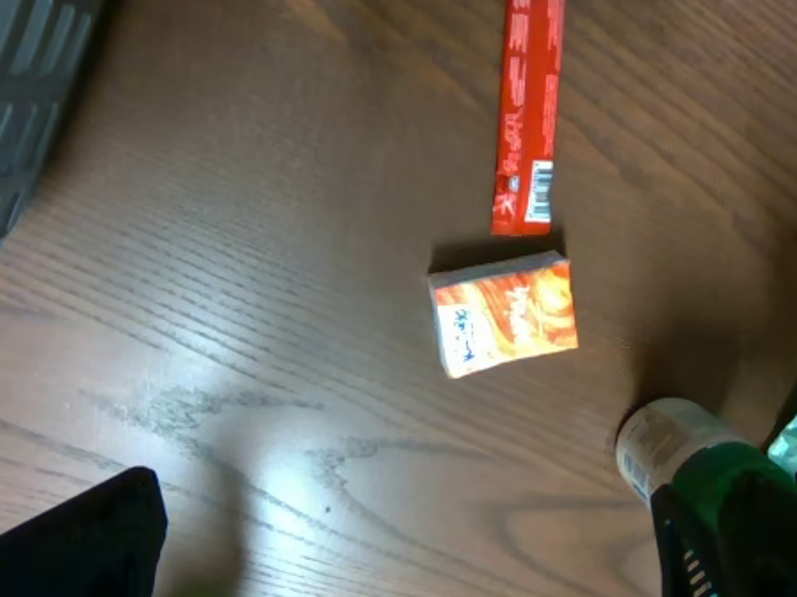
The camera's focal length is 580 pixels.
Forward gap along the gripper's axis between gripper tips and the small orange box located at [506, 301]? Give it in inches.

around 7.7 inches

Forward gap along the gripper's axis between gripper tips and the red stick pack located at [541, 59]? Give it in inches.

around 9.6 inches

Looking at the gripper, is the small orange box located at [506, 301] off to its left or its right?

right

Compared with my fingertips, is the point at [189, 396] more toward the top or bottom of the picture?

top

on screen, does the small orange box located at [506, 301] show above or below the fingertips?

above

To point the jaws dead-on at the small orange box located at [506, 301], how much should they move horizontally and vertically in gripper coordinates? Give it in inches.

right by 1.4 inches, down by 2.3 inches

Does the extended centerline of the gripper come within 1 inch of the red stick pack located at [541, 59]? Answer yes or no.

no

